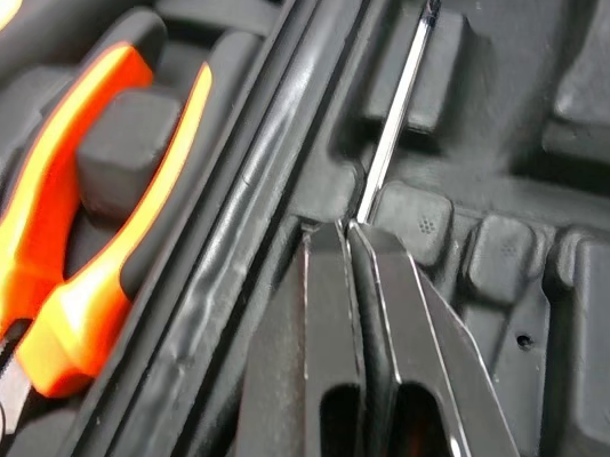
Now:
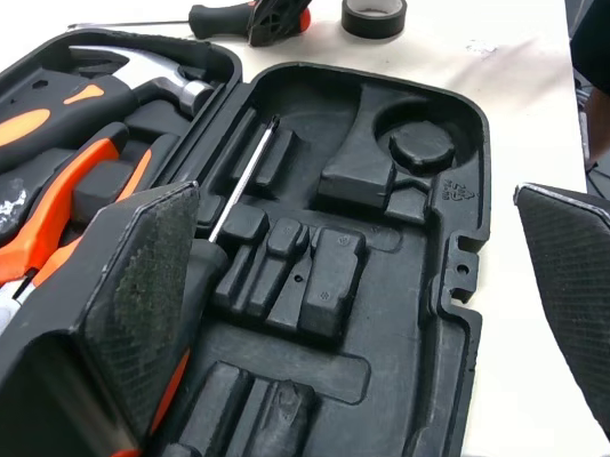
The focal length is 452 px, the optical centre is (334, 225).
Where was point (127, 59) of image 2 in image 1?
out of view
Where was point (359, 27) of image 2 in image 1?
out of view
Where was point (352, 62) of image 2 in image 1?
out of view
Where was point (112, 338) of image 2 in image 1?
on the gripper
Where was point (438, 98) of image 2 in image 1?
out of view
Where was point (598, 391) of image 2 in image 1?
on the gripper
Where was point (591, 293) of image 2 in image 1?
on the gripper
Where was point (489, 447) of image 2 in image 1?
out of view
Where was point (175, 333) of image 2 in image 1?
on the gripper
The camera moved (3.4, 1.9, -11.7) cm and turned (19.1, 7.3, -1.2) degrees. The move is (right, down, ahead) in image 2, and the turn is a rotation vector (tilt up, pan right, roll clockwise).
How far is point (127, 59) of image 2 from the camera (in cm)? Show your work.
Same point in image 1: out of view, so can't triangulate
Estimated depth ≈ 28.0 cm
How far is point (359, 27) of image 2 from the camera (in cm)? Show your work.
Same point in image 1: out of view, so can't triangulate
Estimated depth ≈ 36.3 cm
